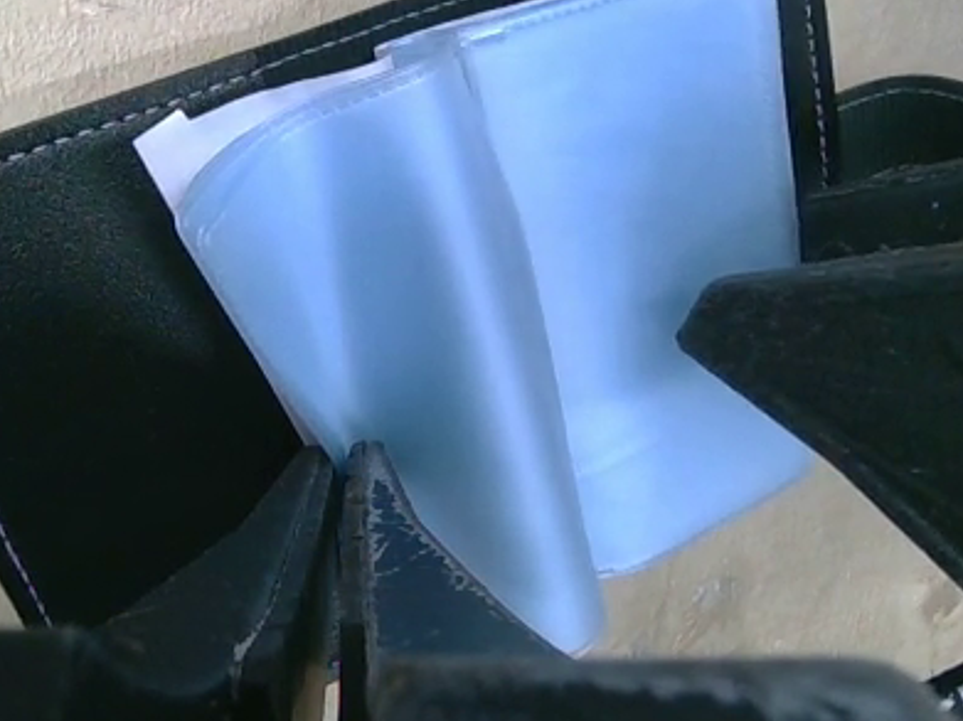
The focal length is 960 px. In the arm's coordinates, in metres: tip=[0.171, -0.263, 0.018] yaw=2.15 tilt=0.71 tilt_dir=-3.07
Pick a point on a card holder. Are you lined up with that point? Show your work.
Card holder: at (99, 419)
Going straight down, the gripper lands at: (328, 451)
Gap right in the picture ≈ -0.035 m
Gap up in the picture ≈ 0.010 m
Picture right, in the arm's axes = (cos(yaw), sin(yaw)) = (cos(2.15), sin(2.15)) = (-0.547, 0.837)
Picture up, in the arm's axes = (-sin(yaw), cos(yaw)) = (-0.837, -0.547)
Move = gap right × picture right + gap up × picture up = -0.035 × (-0.547, 0.837) + 0.010 × (-0.837, -0.547) = (0.011, -0.035) m
Goal = tip + move = (0.171, -0.263) + (0.011, -0.035) = (0.182, -0.298) m
Length of the move = √(0.011² + (-0.035)²) = 0.037 m
Lined up (within 0.02 m)? 0.037 ≥ 0.02, so no
